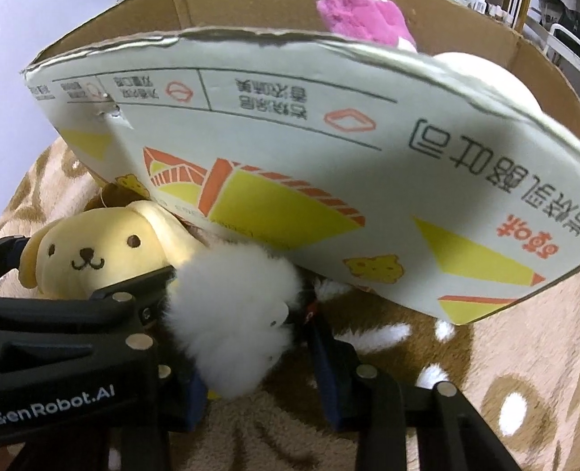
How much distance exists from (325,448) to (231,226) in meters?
0.117

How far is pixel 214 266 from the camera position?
0.085 meters

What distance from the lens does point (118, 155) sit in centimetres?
10.3

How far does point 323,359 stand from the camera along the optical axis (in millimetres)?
83

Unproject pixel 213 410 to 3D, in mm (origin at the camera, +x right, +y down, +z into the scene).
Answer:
(-36, 86, 112)

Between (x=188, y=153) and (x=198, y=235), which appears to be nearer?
(x=188, y=153)

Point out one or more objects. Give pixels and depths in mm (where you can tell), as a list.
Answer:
- fluffy white plush (233, 323): 77 mm
- cream plush (484, 73)
- pink plush (359, 10)

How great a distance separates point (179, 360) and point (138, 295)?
0.032 meters

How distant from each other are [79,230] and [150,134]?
0.066 m

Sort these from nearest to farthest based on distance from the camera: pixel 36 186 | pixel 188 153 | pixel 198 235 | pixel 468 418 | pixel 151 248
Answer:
pixel 468 418, pixel 188 153, pixel 151 248, pixel 198 235, pixel 36 186

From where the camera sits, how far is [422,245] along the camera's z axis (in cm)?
7.9

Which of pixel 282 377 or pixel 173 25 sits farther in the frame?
pixel 173 25

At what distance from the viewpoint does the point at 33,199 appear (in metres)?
0.191

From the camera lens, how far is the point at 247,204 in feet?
0.329

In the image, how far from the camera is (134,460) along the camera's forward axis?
0.037 m

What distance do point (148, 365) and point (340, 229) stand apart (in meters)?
0.071

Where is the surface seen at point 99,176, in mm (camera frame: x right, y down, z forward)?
(-114, -38, 135)

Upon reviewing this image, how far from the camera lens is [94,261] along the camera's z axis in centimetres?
9.9
